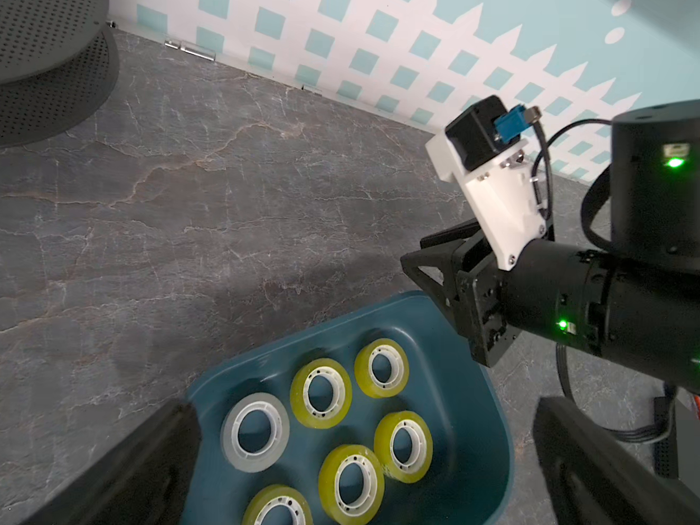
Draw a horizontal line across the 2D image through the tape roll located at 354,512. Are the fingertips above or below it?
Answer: above
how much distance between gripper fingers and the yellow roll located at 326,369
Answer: 213 mm
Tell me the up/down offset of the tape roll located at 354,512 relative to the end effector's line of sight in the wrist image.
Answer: 211 mm down
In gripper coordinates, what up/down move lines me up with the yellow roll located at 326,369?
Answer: 150 mm down
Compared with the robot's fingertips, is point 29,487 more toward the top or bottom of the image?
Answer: bottom
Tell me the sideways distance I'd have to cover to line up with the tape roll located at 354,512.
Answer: 5 mm to the left
